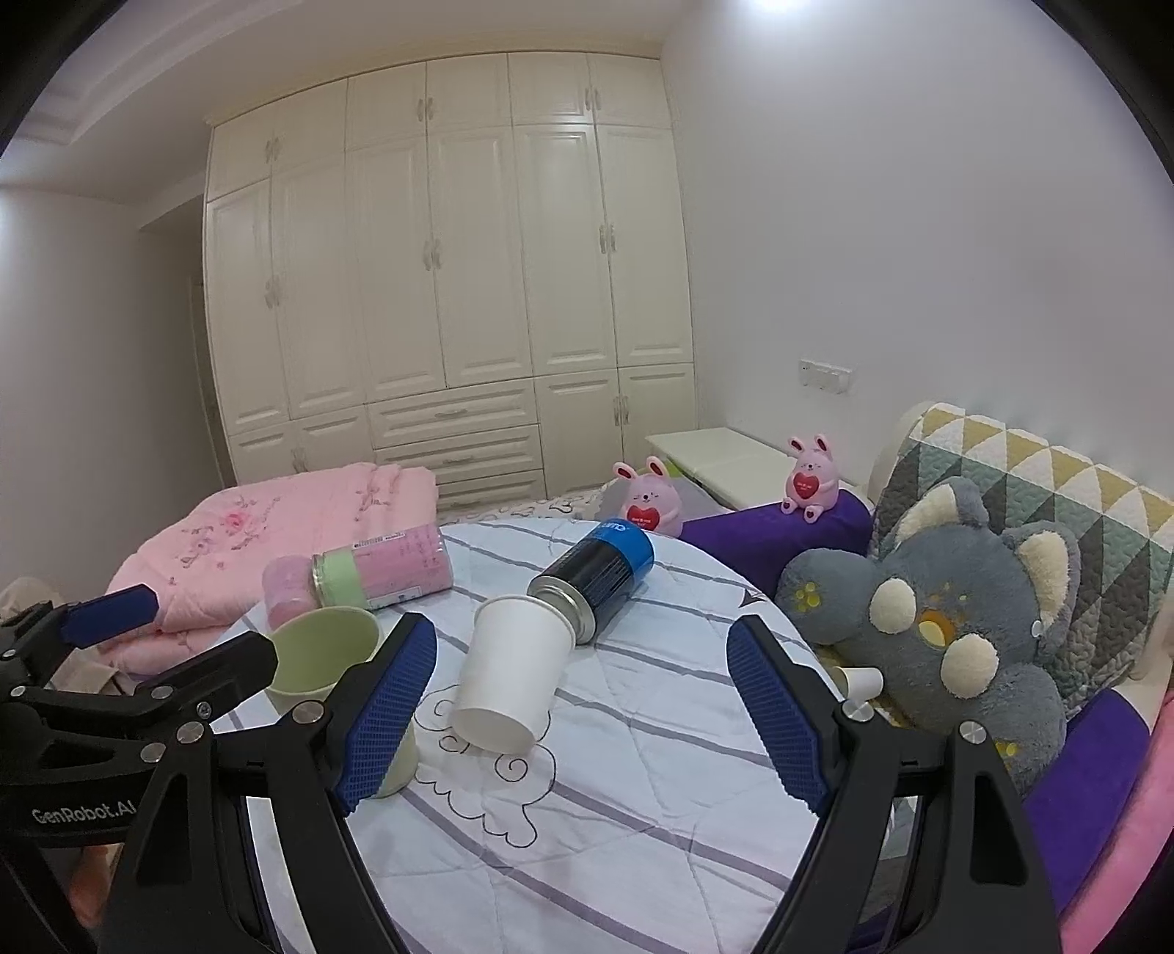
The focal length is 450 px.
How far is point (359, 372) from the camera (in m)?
1.809
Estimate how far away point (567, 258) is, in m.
1.827
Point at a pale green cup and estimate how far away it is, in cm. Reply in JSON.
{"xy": [320, 643], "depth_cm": 23.4}
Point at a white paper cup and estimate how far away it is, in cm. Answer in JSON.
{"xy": [519, 647], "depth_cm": 26.6}
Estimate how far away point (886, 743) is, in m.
0.061
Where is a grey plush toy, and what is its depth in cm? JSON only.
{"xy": [960, 610], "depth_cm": 47.1}
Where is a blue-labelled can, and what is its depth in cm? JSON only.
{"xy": [596, 574], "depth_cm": 34.6}
